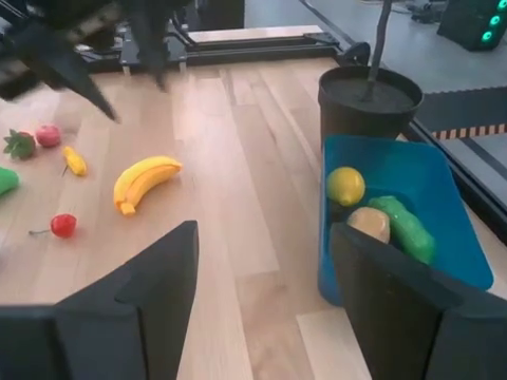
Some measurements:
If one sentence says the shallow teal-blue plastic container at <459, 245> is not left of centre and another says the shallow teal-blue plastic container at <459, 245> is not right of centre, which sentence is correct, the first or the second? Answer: The first
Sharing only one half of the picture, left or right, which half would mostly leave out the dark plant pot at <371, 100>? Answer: Left
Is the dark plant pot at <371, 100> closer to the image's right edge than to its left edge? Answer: Yes
